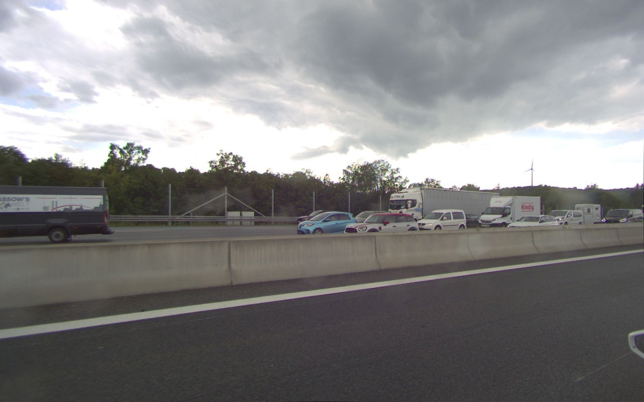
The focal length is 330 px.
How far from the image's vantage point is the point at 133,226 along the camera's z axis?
24639 millimetres

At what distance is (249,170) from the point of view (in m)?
75.3

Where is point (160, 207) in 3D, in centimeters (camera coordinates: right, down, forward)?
(-3131, 73, 6313)

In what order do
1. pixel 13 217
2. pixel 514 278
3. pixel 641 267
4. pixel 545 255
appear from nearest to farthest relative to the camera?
pixel 514 278 < pixel 641 267 < pixel 545 255 < pixel 13 217

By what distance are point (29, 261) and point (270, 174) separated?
230 feet

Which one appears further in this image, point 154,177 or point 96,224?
point 154,177

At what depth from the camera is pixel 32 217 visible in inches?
602

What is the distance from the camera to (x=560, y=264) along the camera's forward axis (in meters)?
8.71

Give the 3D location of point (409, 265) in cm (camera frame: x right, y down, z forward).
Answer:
(200, 142, 781)

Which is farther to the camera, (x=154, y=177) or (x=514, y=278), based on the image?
(x=154, y=177)

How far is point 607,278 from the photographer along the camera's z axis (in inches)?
275

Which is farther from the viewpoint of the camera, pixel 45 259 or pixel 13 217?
pixel 13 217

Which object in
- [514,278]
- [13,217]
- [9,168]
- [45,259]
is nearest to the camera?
[45,259]

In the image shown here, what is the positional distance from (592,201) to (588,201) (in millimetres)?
884

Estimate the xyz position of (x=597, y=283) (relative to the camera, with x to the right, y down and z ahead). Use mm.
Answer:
(5315, 1508, 6437)

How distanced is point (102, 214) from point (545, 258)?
1894 cm

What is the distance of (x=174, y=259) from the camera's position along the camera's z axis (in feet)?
18.7

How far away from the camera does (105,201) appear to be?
16742 mm

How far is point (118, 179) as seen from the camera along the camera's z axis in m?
57.6

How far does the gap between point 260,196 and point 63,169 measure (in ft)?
111

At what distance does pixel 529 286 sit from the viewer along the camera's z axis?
6.07 metres

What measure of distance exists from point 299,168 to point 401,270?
69.4 meters

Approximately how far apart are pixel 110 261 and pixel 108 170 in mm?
72025
